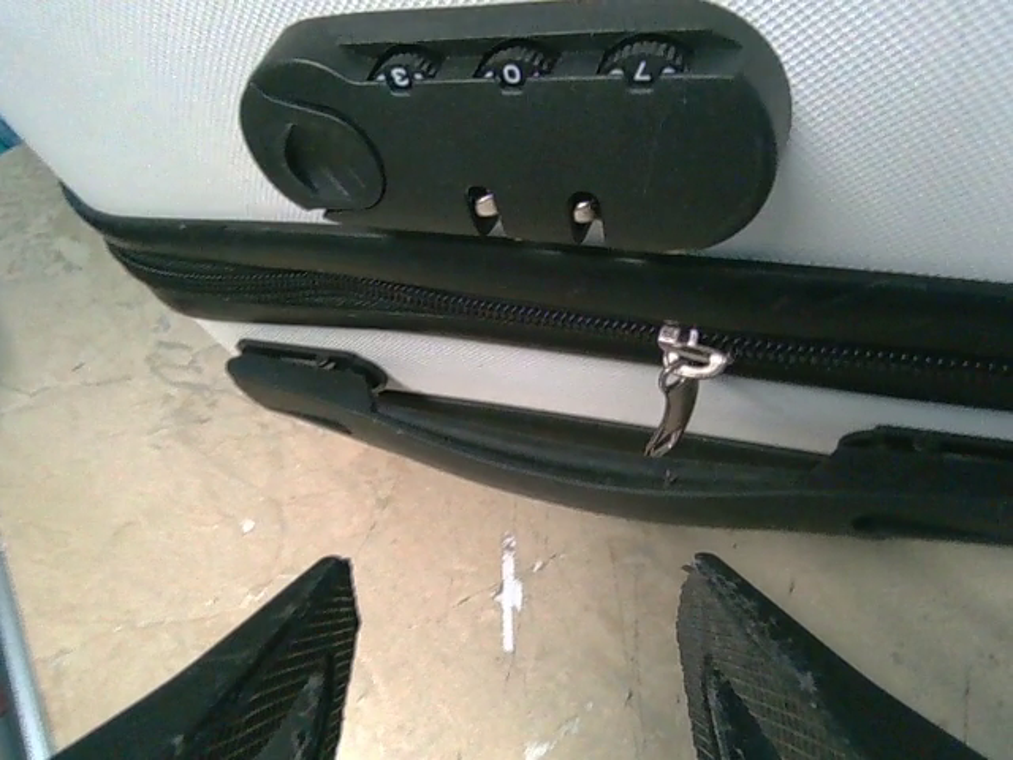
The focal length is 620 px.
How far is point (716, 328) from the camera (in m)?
0.114
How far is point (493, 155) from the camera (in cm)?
8.8
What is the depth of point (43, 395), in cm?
31.4
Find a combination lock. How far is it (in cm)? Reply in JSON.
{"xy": [515, 111], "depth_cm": 8.1}
